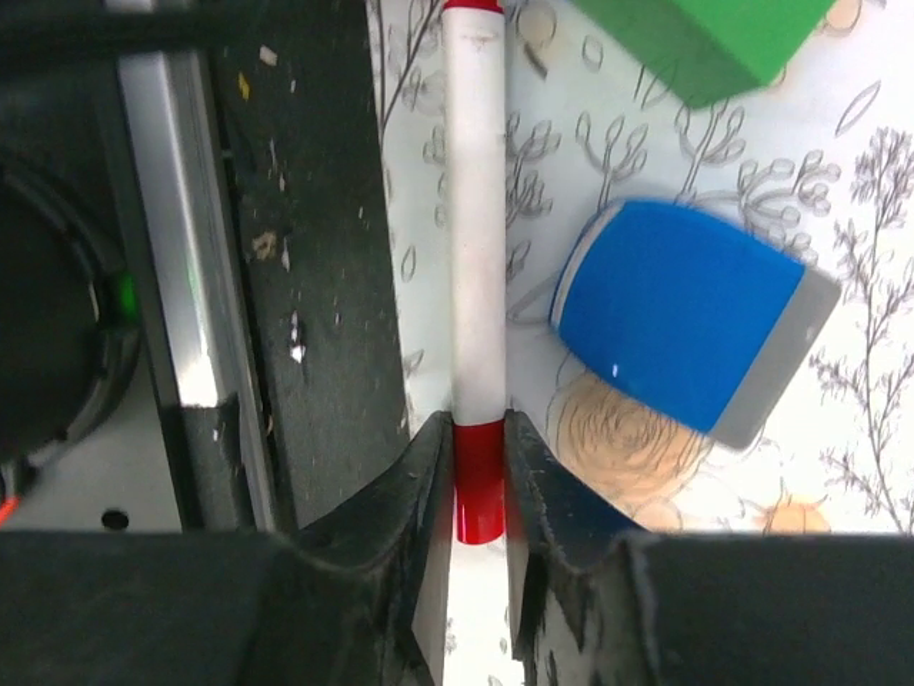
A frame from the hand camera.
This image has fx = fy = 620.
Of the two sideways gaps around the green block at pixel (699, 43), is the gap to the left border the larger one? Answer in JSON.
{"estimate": "yes"}
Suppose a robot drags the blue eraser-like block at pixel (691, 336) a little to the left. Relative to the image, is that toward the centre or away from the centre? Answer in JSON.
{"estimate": "toward the centre"}
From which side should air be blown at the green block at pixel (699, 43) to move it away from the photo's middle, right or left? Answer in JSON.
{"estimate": "left"}
